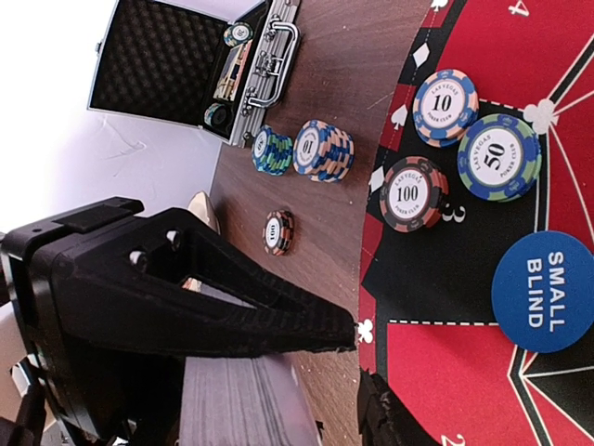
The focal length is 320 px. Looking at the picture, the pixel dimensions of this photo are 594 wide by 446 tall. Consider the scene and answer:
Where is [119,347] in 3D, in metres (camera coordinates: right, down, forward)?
(-0.045, 0.031, 0.065)

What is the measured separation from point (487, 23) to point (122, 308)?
198 millimetres

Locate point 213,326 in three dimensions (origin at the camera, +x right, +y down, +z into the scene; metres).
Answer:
(-0.021, 0.025, 0.070)

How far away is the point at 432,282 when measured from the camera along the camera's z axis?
0.486ft

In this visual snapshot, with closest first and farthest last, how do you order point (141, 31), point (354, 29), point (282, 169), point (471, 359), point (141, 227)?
point (141, 227), point (471, 359), point (354, 29), point (282, 169), point (141, 31)

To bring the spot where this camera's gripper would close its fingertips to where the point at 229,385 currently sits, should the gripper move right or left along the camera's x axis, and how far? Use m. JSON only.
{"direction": "left", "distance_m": 0.018}

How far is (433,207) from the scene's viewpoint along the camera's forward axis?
0.142 m

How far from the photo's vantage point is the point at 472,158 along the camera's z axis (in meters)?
0.129

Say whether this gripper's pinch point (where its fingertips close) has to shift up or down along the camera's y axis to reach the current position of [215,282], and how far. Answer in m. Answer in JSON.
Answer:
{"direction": "up", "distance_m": 0.033}

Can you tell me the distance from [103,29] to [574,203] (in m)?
0.619

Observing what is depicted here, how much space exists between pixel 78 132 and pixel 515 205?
0.600 metres

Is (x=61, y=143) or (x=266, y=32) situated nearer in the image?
(x=266, y=32)

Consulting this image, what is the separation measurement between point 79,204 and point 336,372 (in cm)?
54.0

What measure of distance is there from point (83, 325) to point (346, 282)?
170mm

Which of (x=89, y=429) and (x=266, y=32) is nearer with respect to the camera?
(x=89, y=429)

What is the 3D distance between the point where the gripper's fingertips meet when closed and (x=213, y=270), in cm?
5.1

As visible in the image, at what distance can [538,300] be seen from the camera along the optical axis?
98mm

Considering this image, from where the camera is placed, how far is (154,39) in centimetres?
42.5

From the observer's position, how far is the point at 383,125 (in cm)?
19.4

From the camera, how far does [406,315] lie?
0.522ft

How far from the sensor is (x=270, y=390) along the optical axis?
0.063m

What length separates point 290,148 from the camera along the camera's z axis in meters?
0.294

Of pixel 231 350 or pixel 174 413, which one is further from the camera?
pixel 174 413

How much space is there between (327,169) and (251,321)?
15.3 centimetres

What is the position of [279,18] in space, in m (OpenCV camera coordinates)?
(-0.026, -0.238, 0.319)

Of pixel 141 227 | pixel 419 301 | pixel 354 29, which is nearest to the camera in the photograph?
pixel 141 227

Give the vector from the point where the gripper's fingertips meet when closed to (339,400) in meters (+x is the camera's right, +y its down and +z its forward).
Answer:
(0.025, 0.072, 0.104)
